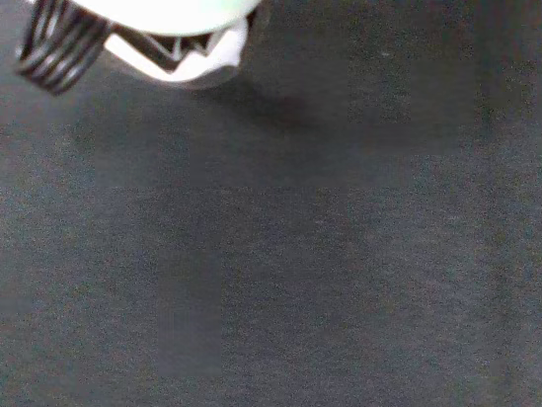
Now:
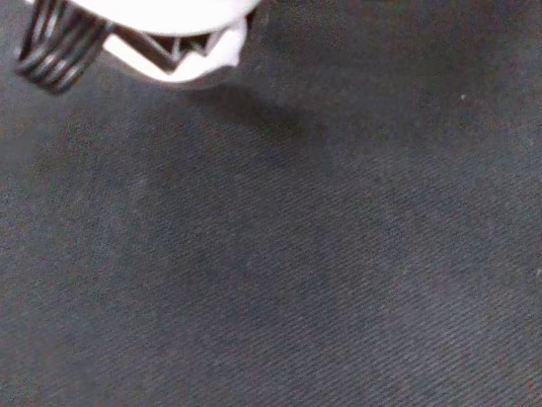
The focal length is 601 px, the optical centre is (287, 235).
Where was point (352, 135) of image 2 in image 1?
[284, 97]
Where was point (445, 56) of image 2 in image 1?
[382, 18]
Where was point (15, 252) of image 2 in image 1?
out of view
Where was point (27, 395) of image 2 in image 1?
out of view
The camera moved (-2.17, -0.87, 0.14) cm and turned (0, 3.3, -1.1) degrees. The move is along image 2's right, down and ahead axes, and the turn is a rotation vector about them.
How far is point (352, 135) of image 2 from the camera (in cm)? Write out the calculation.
Match in image 1: (284, 97)
Lens distortion: small
Without the rotation = (284, 97) rotated by (0, -3.3, 1.1) degrees = (252, 96)
Parallax in x = 252 - 352 = -100 px
Pixels from centre = 252 - 287 = -35 px
Depth = (focal length · move right - pixels from centre · move ahead) / parallax = (601 · (-2.17) - (-35) · 0.14) / (-100) = (-1304.17 - (-4.9)) / (-100) = -1299.27 / (-100) = 13.0 cm
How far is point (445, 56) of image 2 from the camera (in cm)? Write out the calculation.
Match in image 1: (382, 18)
Lens distortion: small
Without the rotation = (382, 18) rotated by (0, -3.3, 1.1) degrees = (351, 21)
Parallax in x = 351 - 445 = -94 px
Pixels from centre = 351 - 287 = 64 px
Depth = (focal length · move right - pixels from centre · move ahead) / parallax = (601 · (-2.17) - 64 · 0.14) / (-94) = (-1304.17 - 8.96) / (-94) = -1313.13 / (-94) = 14.0 cm
